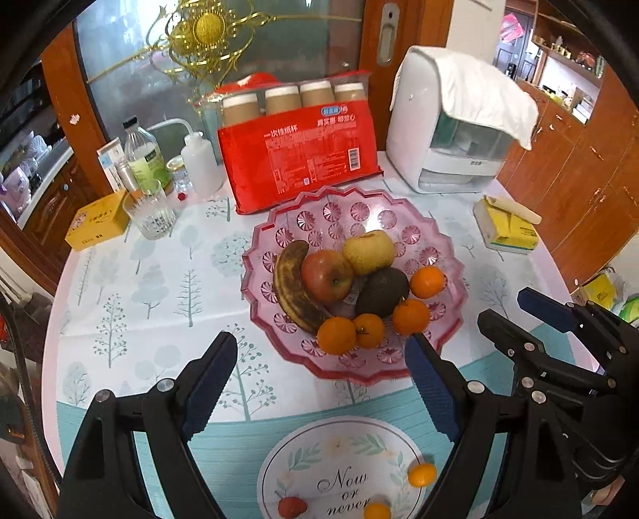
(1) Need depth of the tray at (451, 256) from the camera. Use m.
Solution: 0.297 m.
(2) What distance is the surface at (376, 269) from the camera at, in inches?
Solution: 12.0 in or so.
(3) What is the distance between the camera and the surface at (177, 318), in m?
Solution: Around 0.308 m.
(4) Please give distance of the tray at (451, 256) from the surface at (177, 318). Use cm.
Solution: That's roughly 39.5 cm.
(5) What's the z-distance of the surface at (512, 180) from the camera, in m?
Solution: That's 1.464 m.
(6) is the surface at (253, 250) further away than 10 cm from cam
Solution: Yes
